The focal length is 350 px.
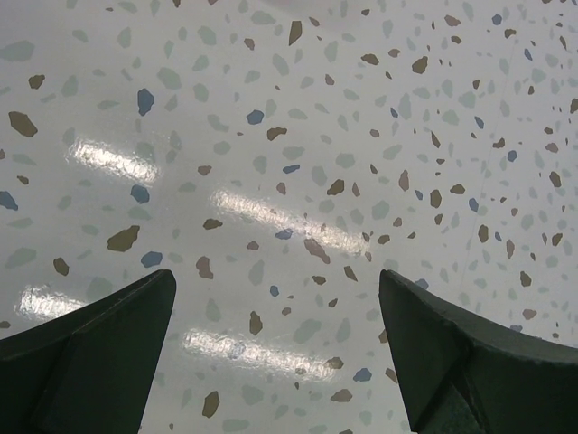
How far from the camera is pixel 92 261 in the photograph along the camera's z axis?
258 mm

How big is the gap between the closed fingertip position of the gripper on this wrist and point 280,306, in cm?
16.0

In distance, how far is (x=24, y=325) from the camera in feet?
0.80

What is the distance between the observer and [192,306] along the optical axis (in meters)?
0.28

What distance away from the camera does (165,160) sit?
0.28 m

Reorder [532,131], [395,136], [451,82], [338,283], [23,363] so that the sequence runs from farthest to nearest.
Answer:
[532,131] > [451,82] > [395,136] > [338,283] > [23,363]

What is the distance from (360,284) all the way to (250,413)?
0.474 ft

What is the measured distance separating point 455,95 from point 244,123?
0.762 feet

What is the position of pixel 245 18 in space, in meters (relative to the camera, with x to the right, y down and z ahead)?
(-0.043, -0.176, 0.305)

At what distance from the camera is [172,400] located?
0.27 metres

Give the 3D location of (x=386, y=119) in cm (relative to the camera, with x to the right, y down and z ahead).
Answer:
(8.9, -9.8, 34.4)

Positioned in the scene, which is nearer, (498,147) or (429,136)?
(429,136)

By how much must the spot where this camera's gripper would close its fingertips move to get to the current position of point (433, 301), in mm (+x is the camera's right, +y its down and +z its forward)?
(50, 0, -43)

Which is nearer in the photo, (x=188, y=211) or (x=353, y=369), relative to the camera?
(x=188, y=211)

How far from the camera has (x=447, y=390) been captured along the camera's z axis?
3.33 inches

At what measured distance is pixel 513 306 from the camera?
0.38 meters

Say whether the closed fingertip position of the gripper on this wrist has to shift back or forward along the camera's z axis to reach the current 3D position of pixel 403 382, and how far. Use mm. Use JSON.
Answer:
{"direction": "back", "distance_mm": 30}

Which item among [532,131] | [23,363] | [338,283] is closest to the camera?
[23,363]

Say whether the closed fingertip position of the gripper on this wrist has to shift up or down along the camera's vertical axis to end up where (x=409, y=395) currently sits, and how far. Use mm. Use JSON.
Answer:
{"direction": "down", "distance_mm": 32}

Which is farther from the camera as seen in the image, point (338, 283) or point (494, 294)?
point (494, 294)

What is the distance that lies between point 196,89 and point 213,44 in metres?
0.04

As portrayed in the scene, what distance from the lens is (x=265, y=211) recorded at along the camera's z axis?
0.30 meters

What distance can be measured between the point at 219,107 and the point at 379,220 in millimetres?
177

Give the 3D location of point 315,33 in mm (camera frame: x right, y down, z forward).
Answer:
(19, -174, 325)

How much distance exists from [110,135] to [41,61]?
7.0 cm

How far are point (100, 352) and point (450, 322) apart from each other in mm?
90

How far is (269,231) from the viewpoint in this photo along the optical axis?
30.1 centimetres
